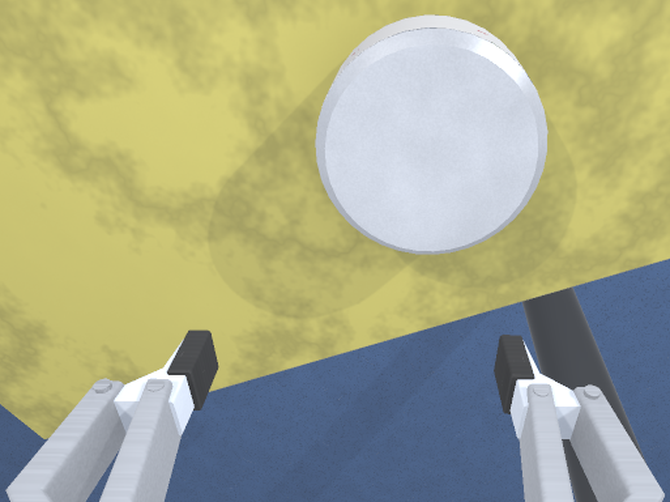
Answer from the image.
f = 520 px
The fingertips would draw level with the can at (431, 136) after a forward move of 1.9 inches.
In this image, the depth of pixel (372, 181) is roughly 7.6 inches.
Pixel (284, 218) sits 3.7 inches from the gripper's fingertips.
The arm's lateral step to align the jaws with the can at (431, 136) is 1.0 inches to the right.
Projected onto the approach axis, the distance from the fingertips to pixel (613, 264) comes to 3.2 inches.
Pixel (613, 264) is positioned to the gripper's right.
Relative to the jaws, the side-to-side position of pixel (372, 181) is 0.2 inches to the right.
